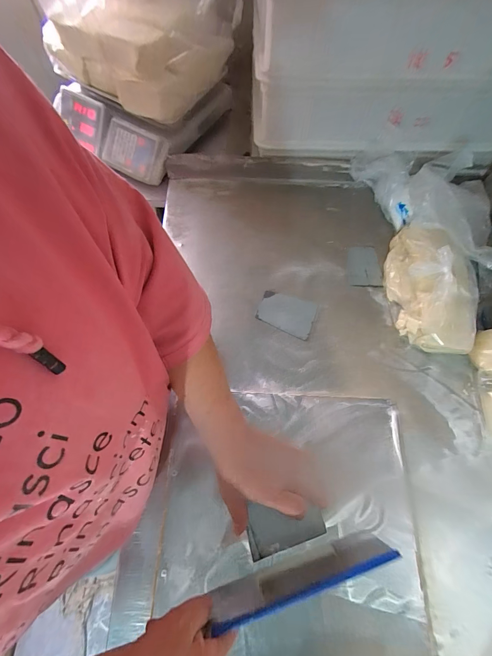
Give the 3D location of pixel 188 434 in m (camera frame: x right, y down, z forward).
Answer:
(-0.086, 0.160, 0.451)

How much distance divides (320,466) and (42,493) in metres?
0.382

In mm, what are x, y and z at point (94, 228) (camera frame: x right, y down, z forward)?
(-100, -66, 198)

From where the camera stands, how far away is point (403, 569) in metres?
0.403

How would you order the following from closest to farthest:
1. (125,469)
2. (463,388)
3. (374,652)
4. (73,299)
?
(73,299), (125,469), (374,652), (463,388)

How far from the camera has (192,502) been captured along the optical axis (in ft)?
1.392

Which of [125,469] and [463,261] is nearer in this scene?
[125,469]

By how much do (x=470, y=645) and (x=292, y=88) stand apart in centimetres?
83.4

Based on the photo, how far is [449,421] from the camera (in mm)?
492

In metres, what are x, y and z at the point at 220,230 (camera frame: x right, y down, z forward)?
(-0.053, -0.203, 0.622)

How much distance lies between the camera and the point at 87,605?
3.464 ft

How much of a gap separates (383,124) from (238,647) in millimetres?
838

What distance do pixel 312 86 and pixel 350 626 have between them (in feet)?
2.526

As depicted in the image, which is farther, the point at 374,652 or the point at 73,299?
the point at 374,652

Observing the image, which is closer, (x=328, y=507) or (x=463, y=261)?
(x=328, y=507)

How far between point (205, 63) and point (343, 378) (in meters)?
0.616

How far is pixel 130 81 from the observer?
54.6 centimetres

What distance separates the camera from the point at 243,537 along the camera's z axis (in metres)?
0.411

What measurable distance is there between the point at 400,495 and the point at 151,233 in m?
0.486

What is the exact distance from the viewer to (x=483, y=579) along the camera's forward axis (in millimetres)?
420

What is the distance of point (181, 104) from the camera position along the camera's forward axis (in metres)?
0.575

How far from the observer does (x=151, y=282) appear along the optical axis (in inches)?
10.76

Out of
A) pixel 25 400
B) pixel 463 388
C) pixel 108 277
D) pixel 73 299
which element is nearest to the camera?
pixel 25 400
